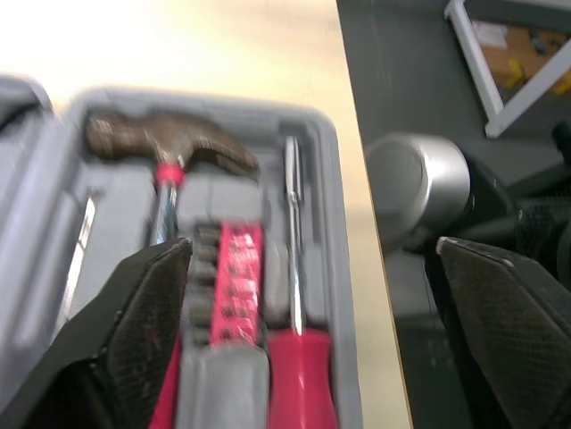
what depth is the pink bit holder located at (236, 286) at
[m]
Around 0.129 meters.
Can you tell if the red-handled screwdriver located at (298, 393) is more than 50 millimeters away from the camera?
Yes.
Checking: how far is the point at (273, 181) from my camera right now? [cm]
Around 16.5 centimeters.
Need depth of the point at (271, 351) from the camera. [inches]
Around 4.7 inches.
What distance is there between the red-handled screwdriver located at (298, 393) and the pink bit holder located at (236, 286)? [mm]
Around 42 millimeters.
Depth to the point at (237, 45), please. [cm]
Around 21.6 centimeters.
